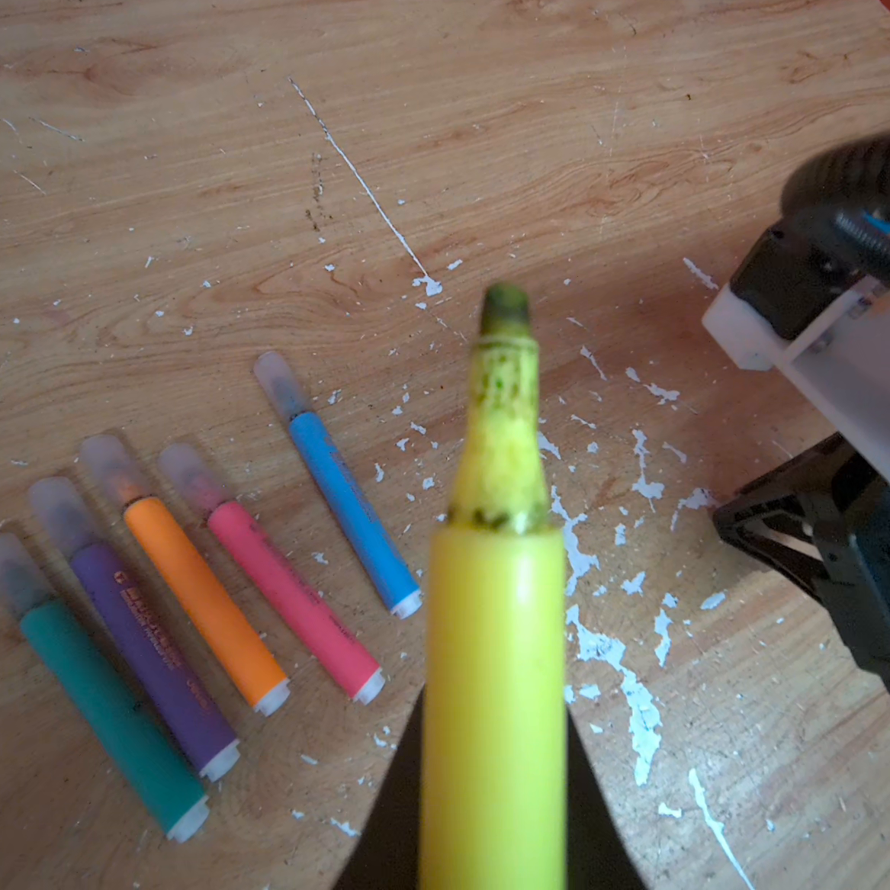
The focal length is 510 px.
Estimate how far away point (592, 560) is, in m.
0.251
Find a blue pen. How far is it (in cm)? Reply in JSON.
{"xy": [356, 516], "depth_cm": 23.0}
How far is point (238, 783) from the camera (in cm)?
19.9
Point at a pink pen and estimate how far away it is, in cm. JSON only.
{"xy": [346, 659], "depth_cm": 20.9}
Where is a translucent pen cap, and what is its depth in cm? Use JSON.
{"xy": [1, 560], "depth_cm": 20.6}
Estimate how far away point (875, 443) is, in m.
0.162
